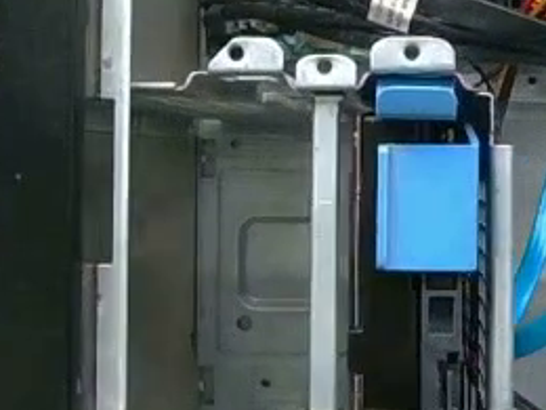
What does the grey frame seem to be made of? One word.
Metal
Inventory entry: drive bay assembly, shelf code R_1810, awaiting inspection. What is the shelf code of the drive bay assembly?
The shelf code is R_1810.
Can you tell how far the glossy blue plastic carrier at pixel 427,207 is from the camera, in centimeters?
Approx. 17.0 cm
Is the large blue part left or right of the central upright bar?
To the right
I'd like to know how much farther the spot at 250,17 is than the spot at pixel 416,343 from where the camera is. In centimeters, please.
Approx. 9.1 cm
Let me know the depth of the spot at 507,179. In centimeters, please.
Approx. 17.8 cm
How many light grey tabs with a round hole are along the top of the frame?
There are three tabs.
